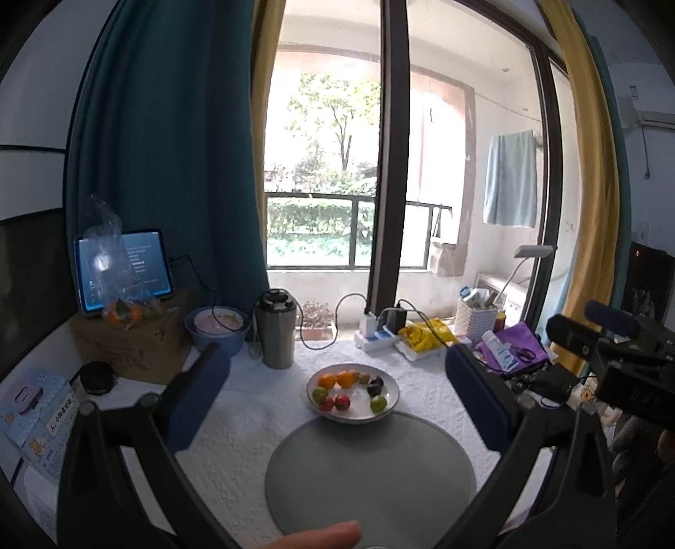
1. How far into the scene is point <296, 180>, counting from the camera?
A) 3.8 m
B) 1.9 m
B) 1.9 m
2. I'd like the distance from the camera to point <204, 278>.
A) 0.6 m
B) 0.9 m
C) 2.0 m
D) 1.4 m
A) 0.6 m
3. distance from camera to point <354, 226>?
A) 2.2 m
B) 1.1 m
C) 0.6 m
A) 2.2 m
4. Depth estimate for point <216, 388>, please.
0.1 m
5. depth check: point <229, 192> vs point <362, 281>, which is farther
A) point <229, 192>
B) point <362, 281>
B) point <362, 281>
